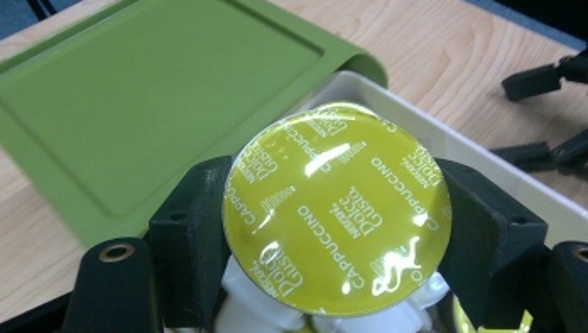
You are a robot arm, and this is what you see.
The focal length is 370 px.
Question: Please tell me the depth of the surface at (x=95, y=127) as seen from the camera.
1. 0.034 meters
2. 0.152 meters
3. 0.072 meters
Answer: 2

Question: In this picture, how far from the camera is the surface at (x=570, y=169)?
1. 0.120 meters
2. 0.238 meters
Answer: 2

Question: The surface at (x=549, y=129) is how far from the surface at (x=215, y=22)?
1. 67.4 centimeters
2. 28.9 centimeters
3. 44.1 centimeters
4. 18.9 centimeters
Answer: 2

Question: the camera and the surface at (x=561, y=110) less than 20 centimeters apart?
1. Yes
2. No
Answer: 2

